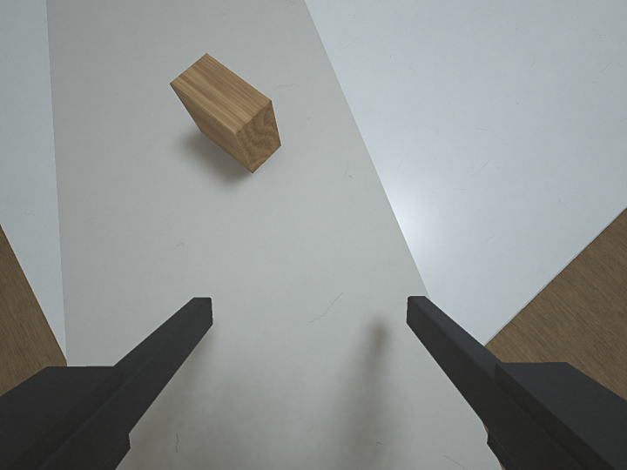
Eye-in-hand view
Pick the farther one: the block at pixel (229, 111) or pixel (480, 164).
Pixel (480, 164)

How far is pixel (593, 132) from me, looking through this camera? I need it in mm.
208 millimetres

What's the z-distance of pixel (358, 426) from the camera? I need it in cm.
15 centimetres

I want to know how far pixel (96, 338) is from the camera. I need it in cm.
17 centimetres

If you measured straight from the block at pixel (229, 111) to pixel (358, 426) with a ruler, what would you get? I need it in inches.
8 inches

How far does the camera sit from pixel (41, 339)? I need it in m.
1.03 metres

